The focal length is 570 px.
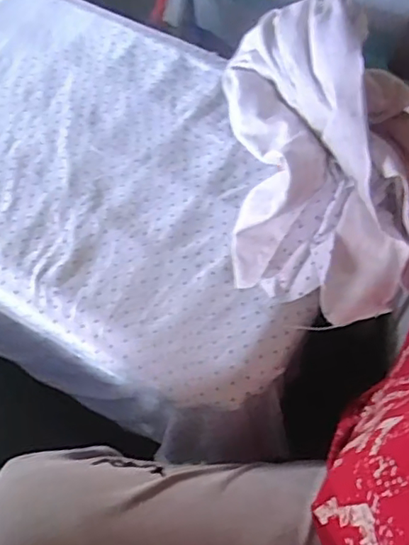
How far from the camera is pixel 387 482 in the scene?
26.7 cm

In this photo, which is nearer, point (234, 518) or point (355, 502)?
point (355, 502)

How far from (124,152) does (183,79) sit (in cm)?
13.7

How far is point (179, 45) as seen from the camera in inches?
29.76

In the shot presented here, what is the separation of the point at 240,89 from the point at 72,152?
31.9 centimetres

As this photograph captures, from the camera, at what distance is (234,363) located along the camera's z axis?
0.552 metres

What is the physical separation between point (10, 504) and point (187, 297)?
0.247m

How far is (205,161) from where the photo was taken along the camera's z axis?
0.677 m

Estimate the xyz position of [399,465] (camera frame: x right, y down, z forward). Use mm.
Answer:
(89, 88, 262)

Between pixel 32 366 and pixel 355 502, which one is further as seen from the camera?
pixel 32 366

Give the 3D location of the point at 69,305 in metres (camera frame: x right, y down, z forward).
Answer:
(-0.139, 0.033, 0.585)

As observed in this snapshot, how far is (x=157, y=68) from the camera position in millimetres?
741

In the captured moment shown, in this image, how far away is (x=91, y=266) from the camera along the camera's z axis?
23.84 inches

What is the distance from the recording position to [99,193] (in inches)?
25.72

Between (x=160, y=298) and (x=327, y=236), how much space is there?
205 millimetres

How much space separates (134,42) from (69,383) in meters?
0.462

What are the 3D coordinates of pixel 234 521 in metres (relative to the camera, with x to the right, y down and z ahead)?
(0.024, 0.200, 0.467)

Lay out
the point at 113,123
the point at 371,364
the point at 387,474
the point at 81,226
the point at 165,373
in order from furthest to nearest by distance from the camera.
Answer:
the point at 371,364 → the point at 113,123 → the point at 81,226 → the point at 165,373 → the point at 387,474

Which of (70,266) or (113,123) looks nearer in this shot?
(70,266)

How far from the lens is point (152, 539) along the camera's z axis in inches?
17.42

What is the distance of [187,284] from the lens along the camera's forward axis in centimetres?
59.8

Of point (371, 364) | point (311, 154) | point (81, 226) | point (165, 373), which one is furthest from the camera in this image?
point (371, 364)

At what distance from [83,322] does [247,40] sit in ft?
1.035
